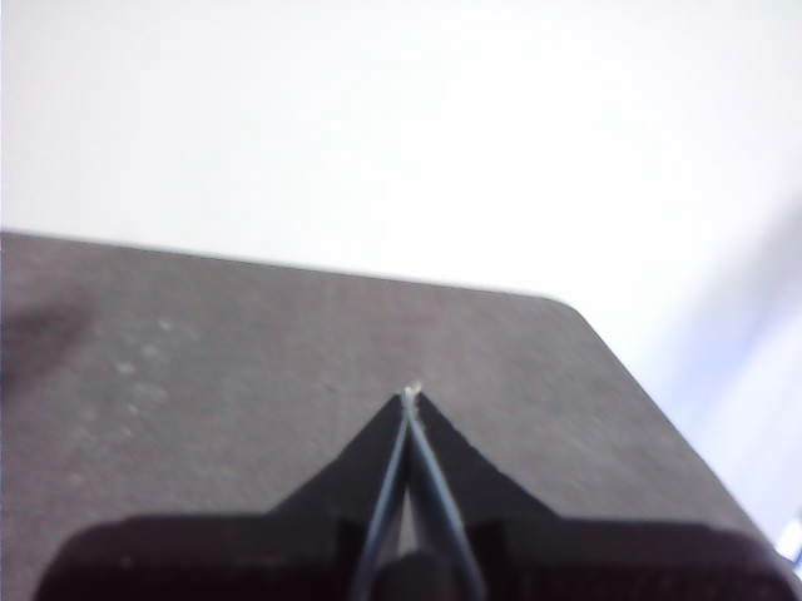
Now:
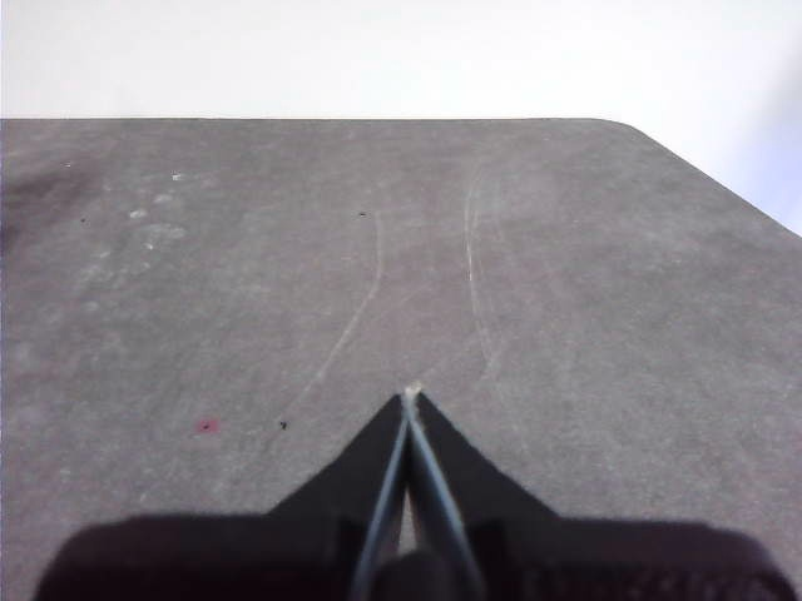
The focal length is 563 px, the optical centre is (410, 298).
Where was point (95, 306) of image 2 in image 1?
[79, 476]
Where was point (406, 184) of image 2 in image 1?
[371, 355]
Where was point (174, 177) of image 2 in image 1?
[163, 325]
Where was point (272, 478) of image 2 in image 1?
out of view
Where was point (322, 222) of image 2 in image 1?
[292, 393]
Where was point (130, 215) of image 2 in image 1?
[118, 369]
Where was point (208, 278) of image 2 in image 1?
[183, 453]
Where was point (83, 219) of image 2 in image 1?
[75, 369]
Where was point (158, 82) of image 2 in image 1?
[161, 220]
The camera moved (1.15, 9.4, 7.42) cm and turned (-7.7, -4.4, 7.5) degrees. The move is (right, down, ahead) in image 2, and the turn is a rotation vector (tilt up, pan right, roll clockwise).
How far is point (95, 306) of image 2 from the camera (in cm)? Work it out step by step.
Same point in image 1: (79, 476)
Lens distortion: small
With the camera's turn undone = (79, 476) rotated by (7.7, 4.4, -7.5) degrees = (164, 426)
Disparity in y = 426 − 306 = 120 px
Pixels from centre = 426 − 298 = 128 px
Depth = (focal length × move down − pixels from centre × move ahead) / disparity = (563 × 9.4 − 128 × 7.42) / 120 = (5292.2 − 949.76) / 120 = 4342.44 / 120 = 36.2 cm
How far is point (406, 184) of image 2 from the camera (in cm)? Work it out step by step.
Same point in image 1: (371, 355)
Lens distortion: small
With the camera's turn undone = (371, 355) rotated by (7.7, 4.4, -7.5) degrees = (417, 281)
Disparity in y = 281 − 184 = 97 px
Pixels from centre = 281 − 298 = -17 px
Depth = (focal length × move down − pixels from centre × move ahead) / disparity = (563 × 9.4 − (-17) × 7.42) / 97 = (5292.2 − (-126.14)) / 97 = 5418.34 / 97 = 55.9 cm
